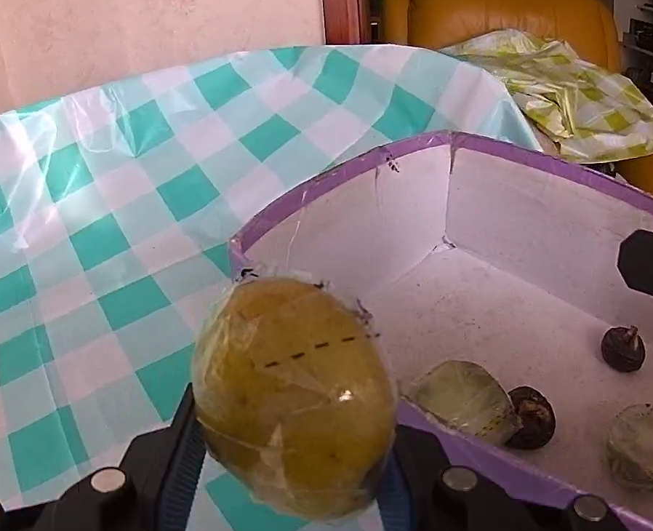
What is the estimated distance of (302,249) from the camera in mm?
286

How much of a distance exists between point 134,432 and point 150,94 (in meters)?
0.40

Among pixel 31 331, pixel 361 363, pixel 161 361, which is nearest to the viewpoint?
pixel 361 363

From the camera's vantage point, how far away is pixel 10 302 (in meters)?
0.37

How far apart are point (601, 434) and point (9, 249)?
1.905ft

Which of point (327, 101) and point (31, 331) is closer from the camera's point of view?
point (31, 331)

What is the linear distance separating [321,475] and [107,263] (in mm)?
402

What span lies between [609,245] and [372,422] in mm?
310

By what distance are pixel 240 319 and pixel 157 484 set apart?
37 millimetres

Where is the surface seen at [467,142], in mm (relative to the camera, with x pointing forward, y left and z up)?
(351, -118, 102)

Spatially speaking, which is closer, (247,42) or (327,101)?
(327,101)

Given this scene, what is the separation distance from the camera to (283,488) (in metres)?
0.08

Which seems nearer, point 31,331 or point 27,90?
point 31,331

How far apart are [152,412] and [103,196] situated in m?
0.30

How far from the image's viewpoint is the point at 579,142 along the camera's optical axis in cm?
91.2

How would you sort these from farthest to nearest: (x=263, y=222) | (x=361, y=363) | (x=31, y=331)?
(x=31, y=331)
(x=263, y=222)
(x=361, y=363)

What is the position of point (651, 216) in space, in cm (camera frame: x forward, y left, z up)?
(26.7, -24.2, 3.9)

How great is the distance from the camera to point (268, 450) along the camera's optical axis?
0.08 metres

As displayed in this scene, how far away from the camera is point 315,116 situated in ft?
1.61

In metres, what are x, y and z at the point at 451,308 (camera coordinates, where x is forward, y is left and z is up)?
(0.346, -0.100, -0.033)

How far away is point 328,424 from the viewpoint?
0.265 feet

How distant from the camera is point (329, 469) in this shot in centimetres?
8.2

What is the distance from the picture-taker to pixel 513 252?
0.37m
